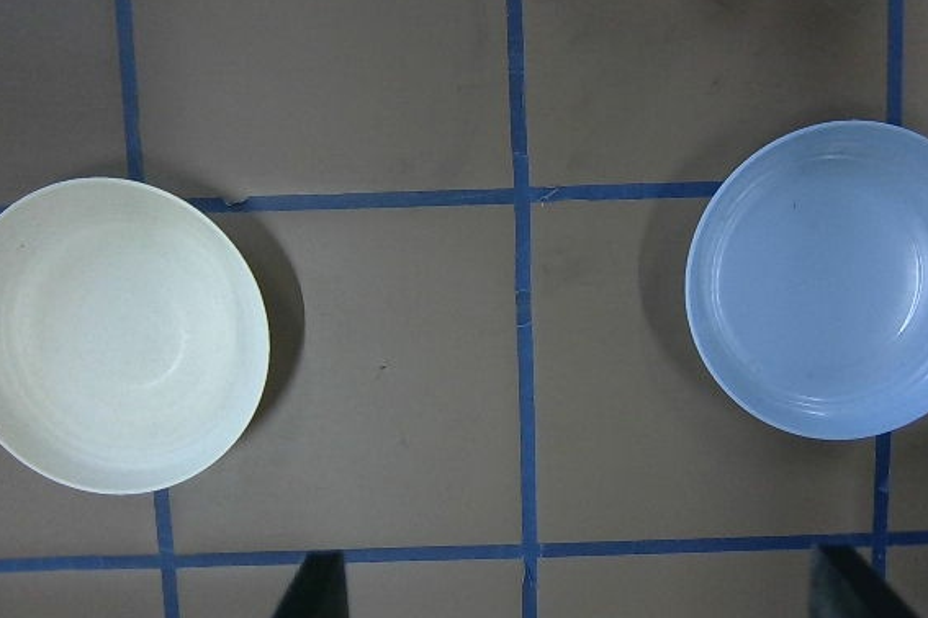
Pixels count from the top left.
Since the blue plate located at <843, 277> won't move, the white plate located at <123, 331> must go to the right in the image to meet it.
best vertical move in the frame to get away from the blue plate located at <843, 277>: down
